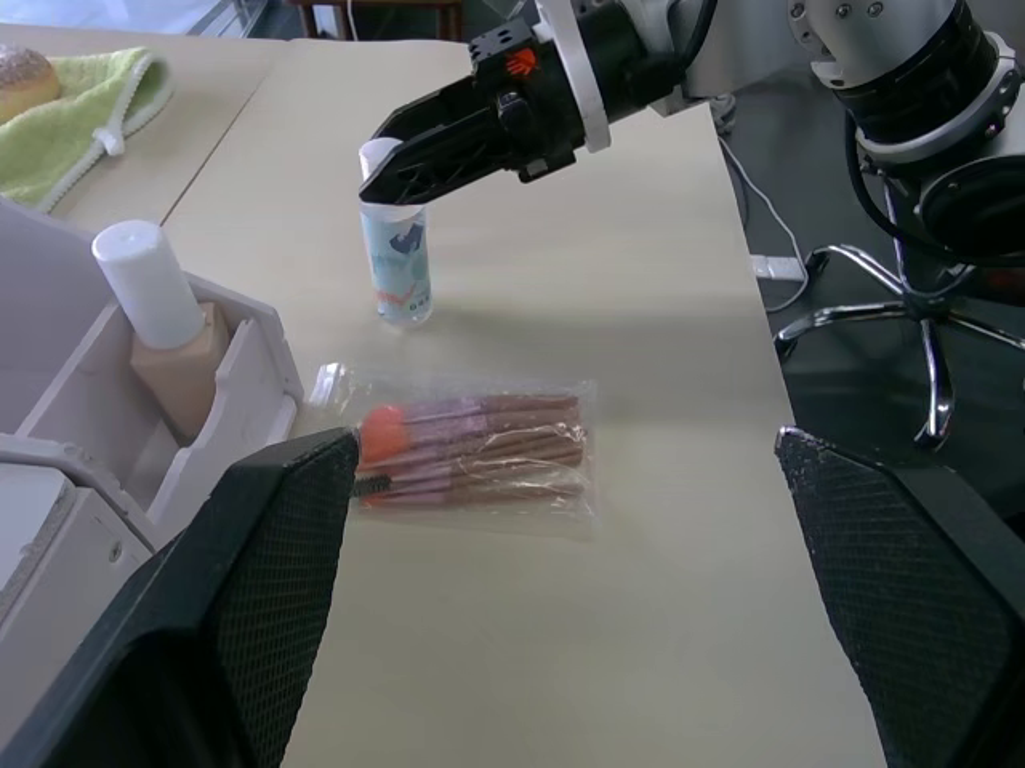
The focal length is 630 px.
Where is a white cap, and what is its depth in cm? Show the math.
Location: (133, 252)
Edge pixels: (119, 224), (179, 345)
Size in the image = sqrt((179 - 119)**2 + (345 - 224)**2) = 135 px
Actual size ~ 4.9 cm
Depth = focal length * actual size / size in the image = 630 * 4.9 / 135 = 22.9 cm
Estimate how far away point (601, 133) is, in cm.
26.4
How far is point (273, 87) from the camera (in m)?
0.528
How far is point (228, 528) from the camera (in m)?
0.066
